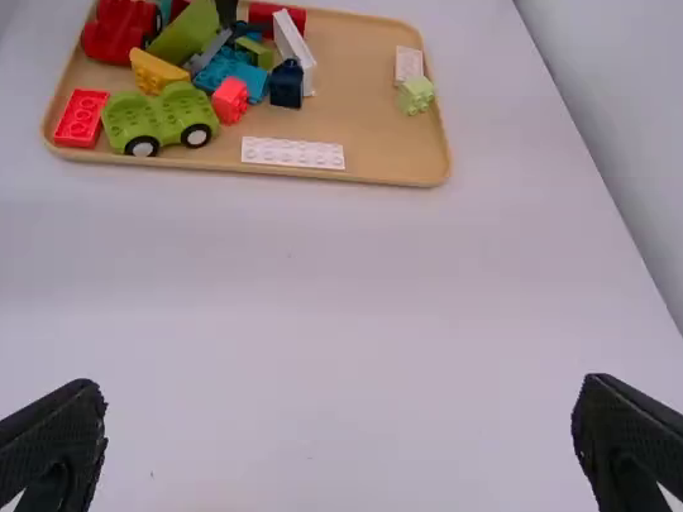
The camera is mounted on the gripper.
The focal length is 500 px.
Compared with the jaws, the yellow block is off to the left.
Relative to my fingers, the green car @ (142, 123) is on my left.
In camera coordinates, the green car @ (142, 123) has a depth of 431 mm.
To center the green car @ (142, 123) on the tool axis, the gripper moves 174 mm to the left and 37 mm down.
